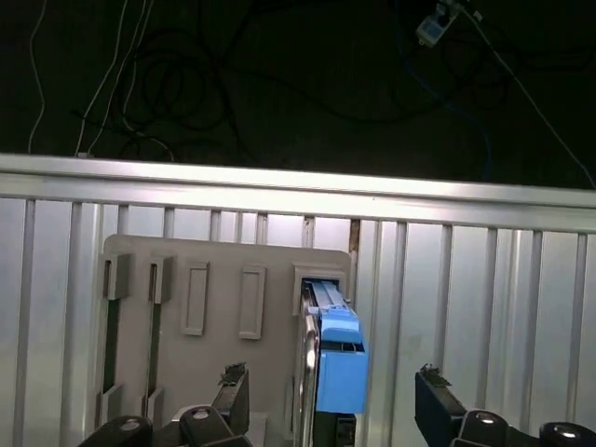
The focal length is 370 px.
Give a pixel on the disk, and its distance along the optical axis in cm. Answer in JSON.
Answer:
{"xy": [341, 358], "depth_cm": 15.7}

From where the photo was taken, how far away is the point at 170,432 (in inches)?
3.89

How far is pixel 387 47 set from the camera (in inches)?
44.70

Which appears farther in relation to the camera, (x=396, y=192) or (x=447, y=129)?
(x=447, y=129)

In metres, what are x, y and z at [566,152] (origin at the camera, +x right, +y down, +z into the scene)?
(0.845, -0.238, 1.145)

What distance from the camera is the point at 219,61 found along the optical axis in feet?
3.735

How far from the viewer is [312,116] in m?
1.140

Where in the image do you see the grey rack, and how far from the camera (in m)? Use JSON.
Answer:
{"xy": [204, 256], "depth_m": 0.305}

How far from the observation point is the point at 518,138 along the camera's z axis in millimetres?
1144

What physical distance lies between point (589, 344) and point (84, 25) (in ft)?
4.783

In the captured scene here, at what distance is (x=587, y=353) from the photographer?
1.046ft

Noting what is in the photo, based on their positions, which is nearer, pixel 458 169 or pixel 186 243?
pixel 186 243

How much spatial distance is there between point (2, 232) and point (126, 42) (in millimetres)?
1064

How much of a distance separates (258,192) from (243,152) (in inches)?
33.99

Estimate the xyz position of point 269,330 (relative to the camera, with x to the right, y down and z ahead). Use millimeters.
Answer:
(-23, 84, 305)

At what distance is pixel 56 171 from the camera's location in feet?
1.021

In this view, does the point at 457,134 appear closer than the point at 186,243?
No

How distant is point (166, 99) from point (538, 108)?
1.168 meters

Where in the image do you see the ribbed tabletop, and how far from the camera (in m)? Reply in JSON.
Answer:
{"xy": [485, 279], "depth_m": 0.318}

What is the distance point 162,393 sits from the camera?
30.4cm
